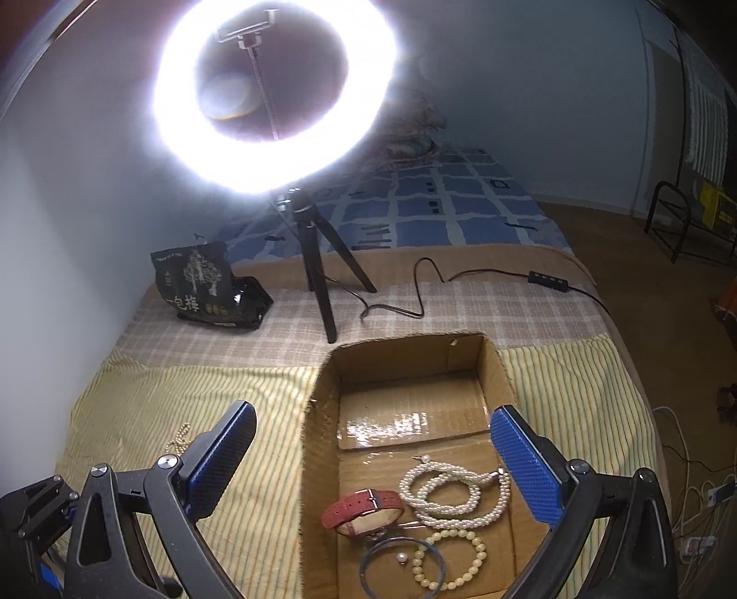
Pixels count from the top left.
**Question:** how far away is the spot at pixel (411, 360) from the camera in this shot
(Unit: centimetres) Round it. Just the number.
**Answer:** 30

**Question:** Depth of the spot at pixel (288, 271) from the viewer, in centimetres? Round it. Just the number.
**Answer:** 53

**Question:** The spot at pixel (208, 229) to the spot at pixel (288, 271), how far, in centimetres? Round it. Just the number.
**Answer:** 52

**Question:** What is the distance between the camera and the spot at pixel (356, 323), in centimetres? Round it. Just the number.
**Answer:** 40

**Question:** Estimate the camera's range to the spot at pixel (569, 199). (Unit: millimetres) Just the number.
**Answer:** 1327

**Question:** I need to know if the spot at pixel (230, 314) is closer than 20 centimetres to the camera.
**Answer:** no

